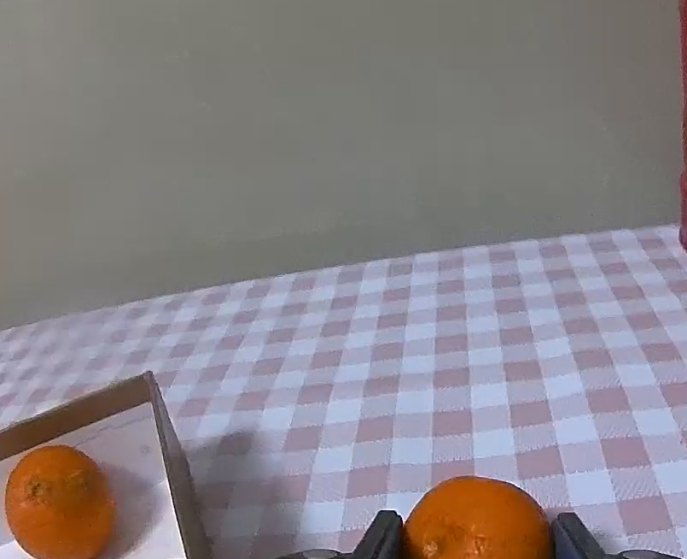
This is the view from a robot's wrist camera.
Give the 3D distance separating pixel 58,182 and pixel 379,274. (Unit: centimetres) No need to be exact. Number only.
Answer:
27
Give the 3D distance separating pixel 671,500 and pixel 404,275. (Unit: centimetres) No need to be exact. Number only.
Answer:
22
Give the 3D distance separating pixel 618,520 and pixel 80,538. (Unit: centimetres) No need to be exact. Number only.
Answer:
17
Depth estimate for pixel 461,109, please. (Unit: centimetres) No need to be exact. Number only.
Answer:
39
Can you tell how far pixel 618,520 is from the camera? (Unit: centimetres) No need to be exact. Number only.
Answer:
17
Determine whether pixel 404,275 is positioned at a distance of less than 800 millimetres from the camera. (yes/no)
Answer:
Yes.
